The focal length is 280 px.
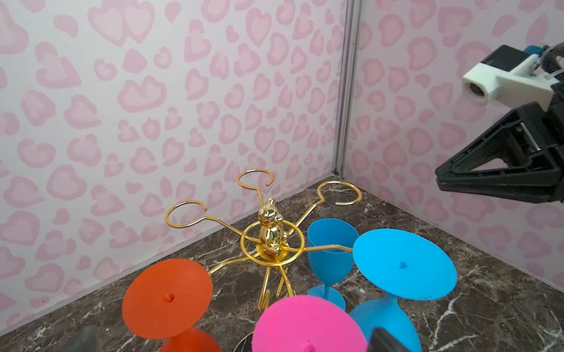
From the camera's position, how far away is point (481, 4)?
64.9 centimetres

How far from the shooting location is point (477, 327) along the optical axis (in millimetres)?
553

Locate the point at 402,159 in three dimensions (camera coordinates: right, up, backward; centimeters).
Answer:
(33.4, 4.4, -88.1)

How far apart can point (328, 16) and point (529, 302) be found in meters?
0.730

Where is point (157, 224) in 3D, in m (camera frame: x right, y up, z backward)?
(-0.318, -0.117, -0.663)

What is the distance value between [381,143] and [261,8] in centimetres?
50.5

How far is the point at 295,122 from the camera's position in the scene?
85.0cm

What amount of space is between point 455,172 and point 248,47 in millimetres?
521

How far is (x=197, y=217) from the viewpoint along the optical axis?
73.6cm

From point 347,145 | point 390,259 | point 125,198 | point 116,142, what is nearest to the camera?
point 390,259

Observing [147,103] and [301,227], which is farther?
[301,227]

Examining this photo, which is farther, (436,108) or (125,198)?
(436,108)

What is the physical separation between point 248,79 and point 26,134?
1.581 ft

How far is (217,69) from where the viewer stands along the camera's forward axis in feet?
2.084

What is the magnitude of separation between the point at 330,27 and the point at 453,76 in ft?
1.044

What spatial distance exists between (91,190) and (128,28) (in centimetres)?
31.7

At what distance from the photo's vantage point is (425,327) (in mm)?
545

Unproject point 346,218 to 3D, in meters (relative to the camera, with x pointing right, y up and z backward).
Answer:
(0.167, -0.109, -0.798)

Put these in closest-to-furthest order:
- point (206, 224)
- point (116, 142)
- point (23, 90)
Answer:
1. point (23, 90)
2. point (116, 142)
3. point (206, 224)

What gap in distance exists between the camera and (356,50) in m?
0.866

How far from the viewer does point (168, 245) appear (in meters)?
0.696

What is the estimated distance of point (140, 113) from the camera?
55.2cm
